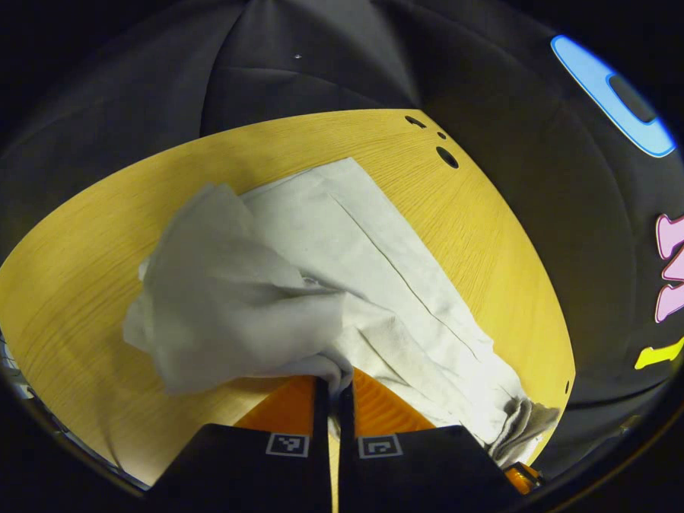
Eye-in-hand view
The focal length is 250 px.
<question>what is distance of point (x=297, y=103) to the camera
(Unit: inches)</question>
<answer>13.4 in</answer>
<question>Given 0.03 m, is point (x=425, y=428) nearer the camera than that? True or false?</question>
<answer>False</answer>
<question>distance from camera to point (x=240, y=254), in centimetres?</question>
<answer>13.9 cm</answer>
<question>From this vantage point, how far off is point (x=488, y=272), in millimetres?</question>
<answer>266 mm</answer>
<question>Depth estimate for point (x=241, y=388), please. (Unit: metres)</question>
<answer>0.114 m</answer>
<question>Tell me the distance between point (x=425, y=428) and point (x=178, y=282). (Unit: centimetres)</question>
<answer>14.8 cm</answer>
